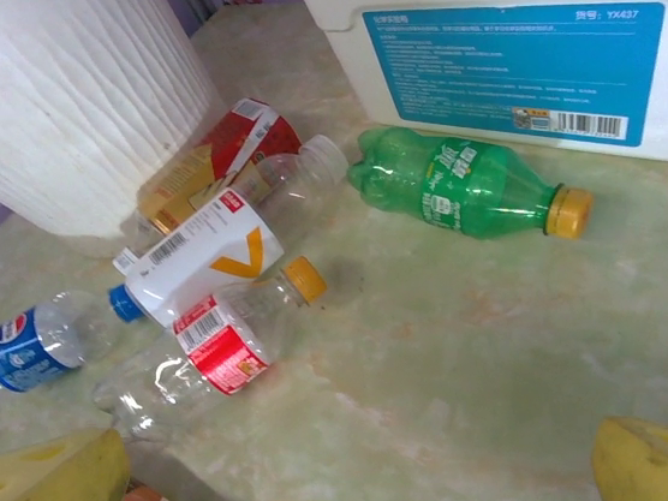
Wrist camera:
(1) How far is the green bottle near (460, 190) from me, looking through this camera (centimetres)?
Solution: 28.6 cm
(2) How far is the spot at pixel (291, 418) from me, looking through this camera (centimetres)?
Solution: 29.5 cm
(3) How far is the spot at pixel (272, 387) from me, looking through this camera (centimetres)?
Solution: 31.3 cm
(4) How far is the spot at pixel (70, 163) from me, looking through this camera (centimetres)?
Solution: 36.9 cm
